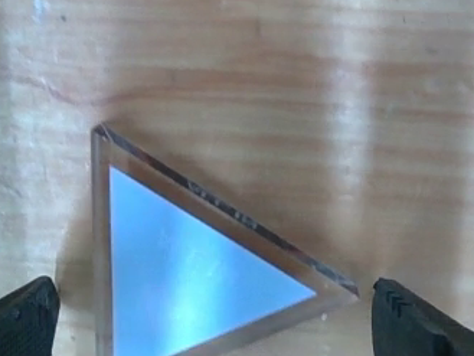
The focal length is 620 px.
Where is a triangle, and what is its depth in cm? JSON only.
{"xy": [206, 283], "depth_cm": 15.2}
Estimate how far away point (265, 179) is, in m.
0.142
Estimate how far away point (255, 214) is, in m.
0.145
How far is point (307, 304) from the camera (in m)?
0.153
